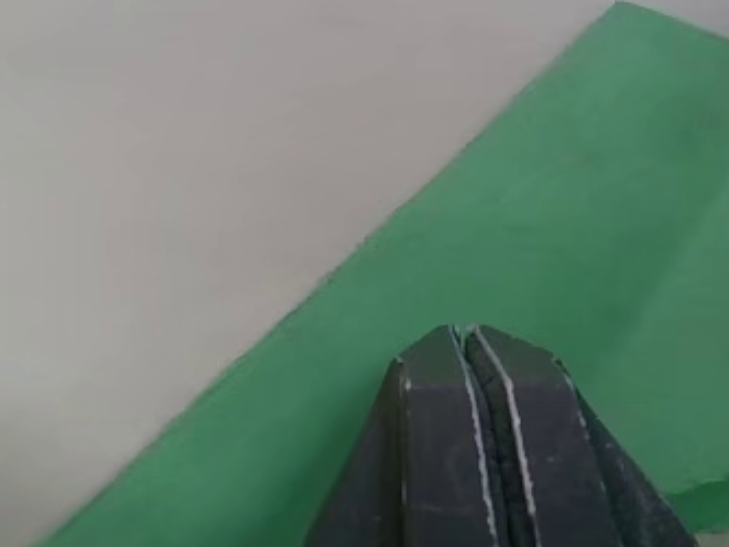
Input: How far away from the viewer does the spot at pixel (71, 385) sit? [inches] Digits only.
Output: 4.3
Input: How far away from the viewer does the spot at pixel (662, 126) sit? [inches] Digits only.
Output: 5.8
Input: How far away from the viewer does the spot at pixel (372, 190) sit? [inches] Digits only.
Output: 5.5
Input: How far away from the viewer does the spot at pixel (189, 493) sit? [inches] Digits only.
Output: 3.9
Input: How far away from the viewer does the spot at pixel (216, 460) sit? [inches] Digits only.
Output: 4.0
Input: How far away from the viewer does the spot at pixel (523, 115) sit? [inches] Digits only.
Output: 6.0
